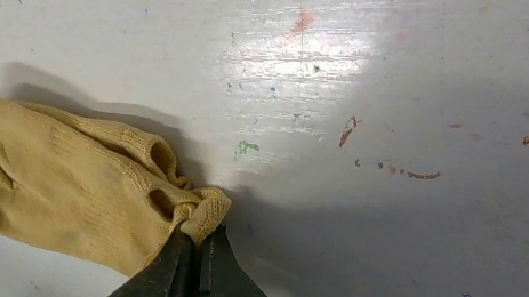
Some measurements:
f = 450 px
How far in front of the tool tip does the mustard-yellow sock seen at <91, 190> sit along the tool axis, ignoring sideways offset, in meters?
0.022 m in the pointing direction.
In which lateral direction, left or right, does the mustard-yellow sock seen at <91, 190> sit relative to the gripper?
I'm going with left.
